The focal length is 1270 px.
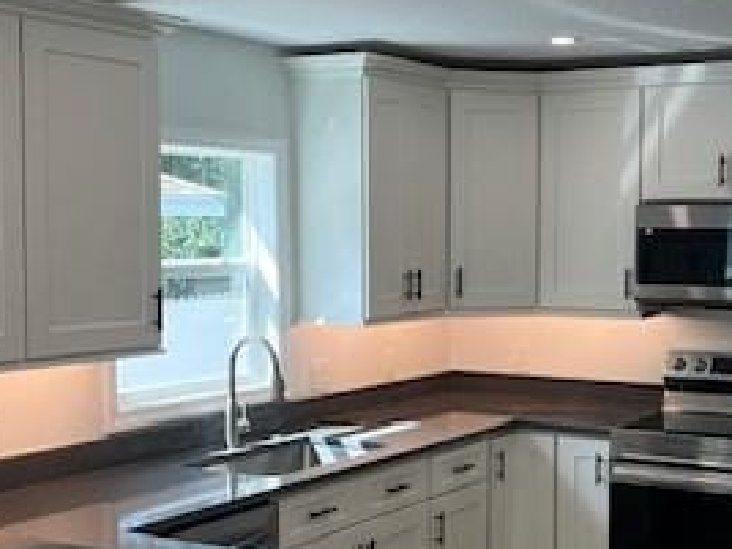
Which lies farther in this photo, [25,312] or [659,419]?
[659,419]

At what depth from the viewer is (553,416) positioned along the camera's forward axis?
5.07 m

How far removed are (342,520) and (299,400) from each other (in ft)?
2.91

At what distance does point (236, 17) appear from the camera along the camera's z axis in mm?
4194

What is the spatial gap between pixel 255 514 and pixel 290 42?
1874 millimetres

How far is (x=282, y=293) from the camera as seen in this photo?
4800 mm

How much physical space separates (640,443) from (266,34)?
2.01 meters

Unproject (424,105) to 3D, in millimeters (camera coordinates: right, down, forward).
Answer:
(237, -671, 5063)

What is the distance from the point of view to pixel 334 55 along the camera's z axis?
476 cm

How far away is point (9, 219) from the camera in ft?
10.9

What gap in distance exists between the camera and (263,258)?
188 inches

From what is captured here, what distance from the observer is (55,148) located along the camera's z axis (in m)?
3.44

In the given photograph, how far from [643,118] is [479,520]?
1715 millimetres

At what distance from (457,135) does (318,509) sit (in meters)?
1.91

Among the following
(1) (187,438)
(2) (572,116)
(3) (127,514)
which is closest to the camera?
(3) (127,514)

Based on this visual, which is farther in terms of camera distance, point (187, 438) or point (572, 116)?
point (572, 116)

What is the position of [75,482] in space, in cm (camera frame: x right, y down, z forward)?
(-86, 62, 384)

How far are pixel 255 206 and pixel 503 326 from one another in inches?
58.1

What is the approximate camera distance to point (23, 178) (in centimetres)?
335

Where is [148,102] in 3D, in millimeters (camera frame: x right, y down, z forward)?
(-617, -491, 3715)

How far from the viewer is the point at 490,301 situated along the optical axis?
17.3 feet

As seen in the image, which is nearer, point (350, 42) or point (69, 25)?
point (69, 25)

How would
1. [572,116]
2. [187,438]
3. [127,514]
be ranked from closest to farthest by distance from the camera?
[127,514] < [187,438] < [572,116]
